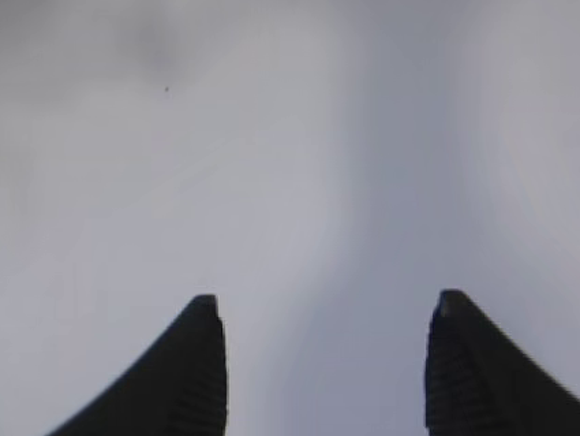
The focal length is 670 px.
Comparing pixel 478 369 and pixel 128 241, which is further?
pixel 128 241

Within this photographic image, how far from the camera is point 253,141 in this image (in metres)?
0.27

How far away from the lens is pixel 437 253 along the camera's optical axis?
0.902ft

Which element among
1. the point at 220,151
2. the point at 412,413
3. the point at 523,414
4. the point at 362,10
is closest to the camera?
the point at 523,414

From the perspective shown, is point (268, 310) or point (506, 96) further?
point (268, 310)

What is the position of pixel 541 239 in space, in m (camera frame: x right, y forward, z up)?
(0.102, 0.268, -0.009)

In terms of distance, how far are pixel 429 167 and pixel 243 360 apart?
0.386 feet

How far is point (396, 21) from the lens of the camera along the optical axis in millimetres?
247

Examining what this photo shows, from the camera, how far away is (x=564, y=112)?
0.822 feet

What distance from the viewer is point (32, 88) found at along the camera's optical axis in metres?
0.27

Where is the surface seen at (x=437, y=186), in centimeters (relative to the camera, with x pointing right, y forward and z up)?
(5.9, 26.6, 1.3)

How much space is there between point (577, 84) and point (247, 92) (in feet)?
0.42

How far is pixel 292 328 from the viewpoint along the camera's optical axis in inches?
11.56

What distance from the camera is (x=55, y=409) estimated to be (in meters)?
0.32

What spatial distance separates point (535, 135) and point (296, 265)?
0.11m

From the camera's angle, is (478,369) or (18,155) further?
(18,155)

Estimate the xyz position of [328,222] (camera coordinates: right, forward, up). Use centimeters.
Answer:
(1.6, 27.6, -0.2)

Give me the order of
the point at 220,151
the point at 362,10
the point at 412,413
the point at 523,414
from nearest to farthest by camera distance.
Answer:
the point at 523,414 → the point at 362,10 → the point at 220,151 → the point at 412,413

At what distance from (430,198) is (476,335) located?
0.567ft

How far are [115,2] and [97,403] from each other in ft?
0.68

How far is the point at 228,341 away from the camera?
0.30m

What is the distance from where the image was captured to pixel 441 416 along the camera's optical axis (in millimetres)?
110

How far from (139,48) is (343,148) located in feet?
0.29
